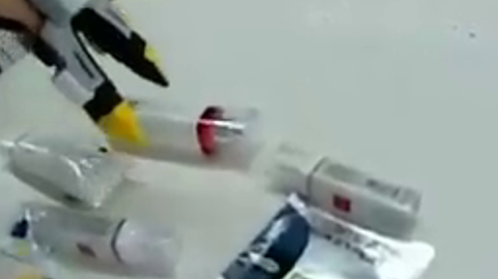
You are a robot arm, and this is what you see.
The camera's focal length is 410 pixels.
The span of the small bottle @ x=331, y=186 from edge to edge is 0.036 m.
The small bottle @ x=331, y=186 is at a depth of 0.293 m.
